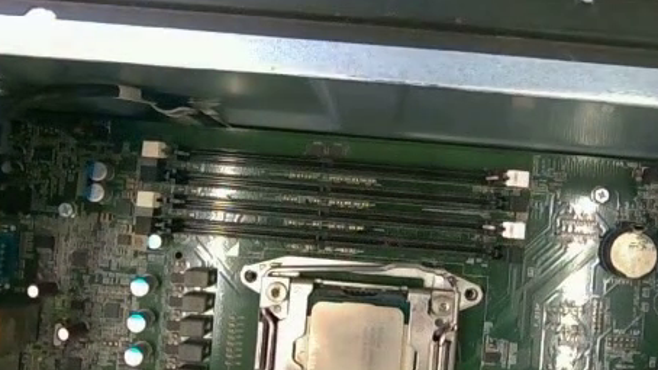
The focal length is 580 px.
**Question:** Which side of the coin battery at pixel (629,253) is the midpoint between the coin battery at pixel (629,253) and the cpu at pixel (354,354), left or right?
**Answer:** Left

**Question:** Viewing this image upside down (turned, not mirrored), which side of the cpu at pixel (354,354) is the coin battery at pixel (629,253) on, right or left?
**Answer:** Left

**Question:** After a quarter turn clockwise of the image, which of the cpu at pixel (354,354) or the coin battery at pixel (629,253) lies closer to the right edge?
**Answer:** The coin battery

